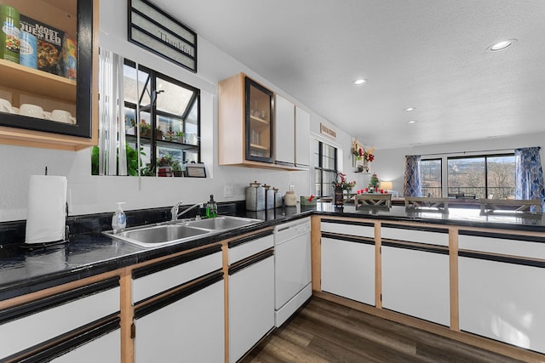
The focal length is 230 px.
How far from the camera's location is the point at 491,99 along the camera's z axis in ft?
11.2

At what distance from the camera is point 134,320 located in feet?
3.04

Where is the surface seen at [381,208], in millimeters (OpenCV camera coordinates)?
(1160, 291, 2484)

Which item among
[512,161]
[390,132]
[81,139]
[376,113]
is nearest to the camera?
[81,139]

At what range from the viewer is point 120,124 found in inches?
63.1

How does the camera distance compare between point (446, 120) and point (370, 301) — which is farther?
point (446, 120)

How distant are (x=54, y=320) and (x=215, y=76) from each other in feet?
6.80

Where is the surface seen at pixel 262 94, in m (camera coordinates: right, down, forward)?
(-0.10, -0.85, 2.29)

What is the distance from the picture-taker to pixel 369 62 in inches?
96.0

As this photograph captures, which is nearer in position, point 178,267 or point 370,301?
point 178,267

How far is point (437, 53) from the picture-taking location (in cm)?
223

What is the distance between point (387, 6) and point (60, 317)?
242 centimetres

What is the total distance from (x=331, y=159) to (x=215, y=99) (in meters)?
3.67

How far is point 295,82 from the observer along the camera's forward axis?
2.94m

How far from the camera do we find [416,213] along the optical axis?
206 centimetres

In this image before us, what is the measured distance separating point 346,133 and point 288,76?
352cm

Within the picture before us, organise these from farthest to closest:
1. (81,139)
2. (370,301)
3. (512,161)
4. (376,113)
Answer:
(512,161) → (376,113) → (370,301) → (81,139)

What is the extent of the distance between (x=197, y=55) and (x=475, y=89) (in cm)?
349

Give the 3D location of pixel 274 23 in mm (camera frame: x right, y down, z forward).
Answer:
(17, -1251, 1837)

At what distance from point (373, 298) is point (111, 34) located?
9.33 ft

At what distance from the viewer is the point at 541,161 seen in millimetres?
6277

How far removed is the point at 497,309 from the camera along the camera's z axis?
160cm

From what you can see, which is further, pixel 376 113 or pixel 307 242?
pixel 376 113
